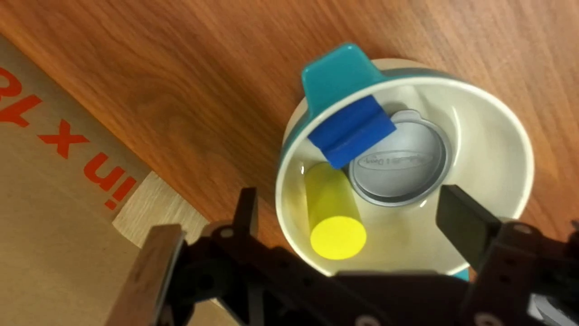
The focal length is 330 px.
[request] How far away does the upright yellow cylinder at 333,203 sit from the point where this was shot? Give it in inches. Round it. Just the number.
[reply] 7
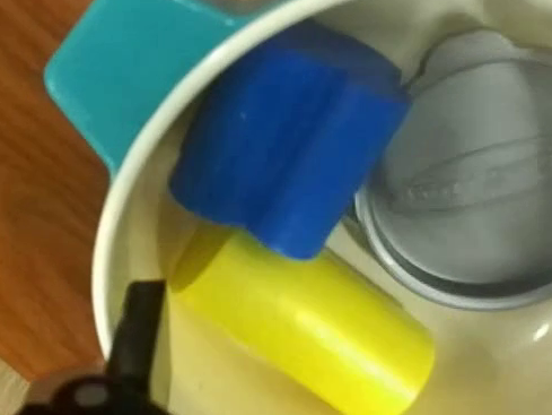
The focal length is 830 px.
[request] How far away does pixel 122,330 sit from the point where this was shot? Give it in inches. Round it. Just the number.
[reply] 5
